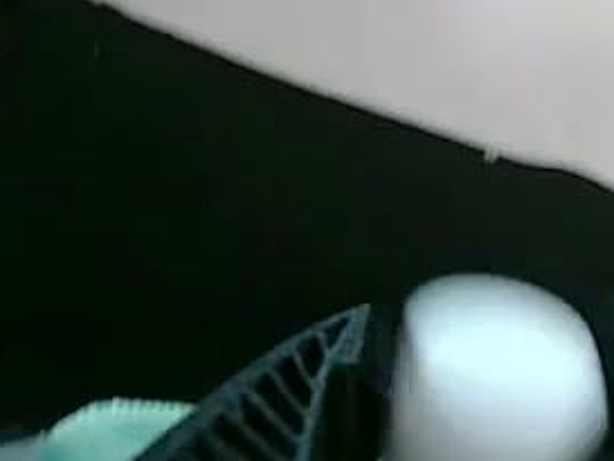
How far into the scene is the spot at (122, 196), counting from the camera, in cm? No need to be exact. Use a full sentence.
Looking through the camera, the spot at (122, 196) is about 54 centimeters away.
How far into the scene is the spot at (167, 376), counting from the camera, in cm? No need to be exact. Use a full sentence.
Looking through the camera, the spot at (167, 376) is about 44 centimeters away.
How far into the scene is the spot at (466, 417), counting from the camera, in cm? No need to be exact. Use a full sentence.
Looking through the camera, the spot at (466, 417) is about 11 centimeters away.
